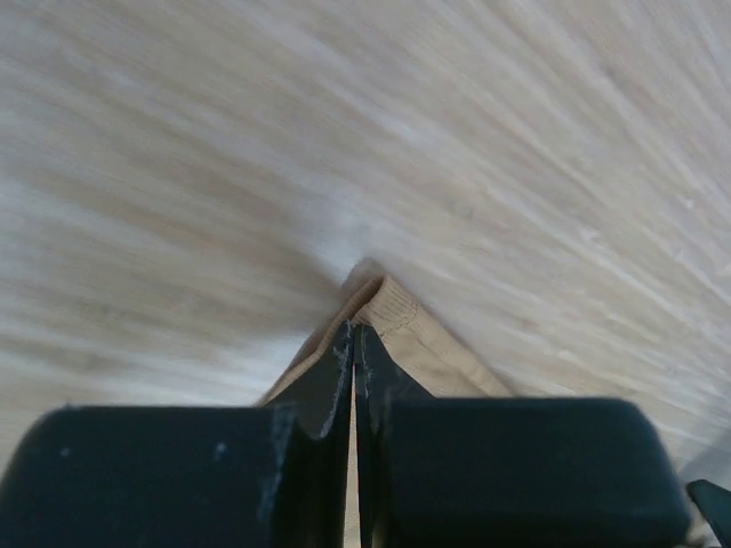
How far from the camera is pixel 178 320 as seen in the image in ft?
0.435

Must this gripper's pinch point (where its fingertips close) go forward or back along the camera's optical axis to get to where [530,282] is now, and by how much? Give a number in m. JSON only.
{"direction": "forward", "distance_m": 0.034}

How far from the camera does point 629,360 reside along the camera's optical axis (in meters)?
0.234

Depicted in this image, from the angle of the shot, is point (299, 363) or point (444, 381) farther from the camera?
point (444, 381)

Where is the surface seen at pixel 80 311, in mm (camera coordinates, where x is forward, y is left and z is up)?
(121, 78, -9)

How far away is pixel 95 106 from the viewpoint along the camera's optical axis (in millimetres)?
105

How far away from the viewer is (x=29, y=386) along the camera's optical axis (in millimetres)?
123

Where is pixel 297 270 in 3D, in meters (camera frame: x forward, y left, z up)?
(0.141, 0.022, 0.002)

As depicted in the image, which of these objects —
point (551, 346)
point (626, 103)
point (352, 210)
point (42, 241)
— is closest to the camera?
point (42, 241)

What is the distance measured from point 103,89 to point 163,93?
13 millimetres

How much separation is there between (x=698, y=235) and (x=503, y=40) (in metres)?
0.151

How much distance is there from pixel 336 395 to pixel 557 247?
0.131 metres

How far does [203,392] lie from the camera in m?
0.145

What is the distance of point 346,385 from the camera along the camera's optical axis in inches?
3.68

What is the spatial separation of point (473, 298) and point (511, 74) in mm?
80

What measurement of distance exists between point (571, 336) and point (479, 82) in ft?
0.415

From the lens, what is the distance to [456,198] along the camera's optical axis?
153 millimetres

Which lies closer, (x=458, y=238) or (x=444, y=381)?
(x=458, y=238)

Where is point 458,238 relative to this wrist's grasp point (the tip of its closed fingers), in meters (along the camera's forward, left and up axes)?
(0.011, -0.036, 0.032)

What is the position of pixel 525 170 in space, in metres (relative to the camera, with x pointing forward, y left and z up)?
(0.160, -0.057, 0.038)

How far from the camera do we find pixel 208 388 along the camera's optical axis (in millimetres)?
145

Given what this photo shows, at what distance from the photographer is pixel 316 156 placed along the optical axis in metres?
0.130

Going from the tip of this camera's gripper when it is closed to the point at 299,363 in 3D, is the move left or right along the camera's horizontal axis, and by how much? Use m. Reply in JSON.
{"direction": "left", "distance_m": 0.020}

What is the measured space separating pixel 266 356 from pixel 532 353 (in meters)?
0.121

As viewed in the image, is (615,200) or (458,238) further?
(615,200)

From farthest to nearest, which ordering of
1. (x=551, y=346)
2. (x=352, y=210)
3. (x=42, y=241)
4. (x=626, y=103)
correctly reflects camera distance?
(x=551, y=346) > (x=626, y=103) > (x=352, y=210) > (x=42, y=241)

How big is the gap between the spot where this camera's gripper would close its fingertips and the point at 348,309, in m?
0.008
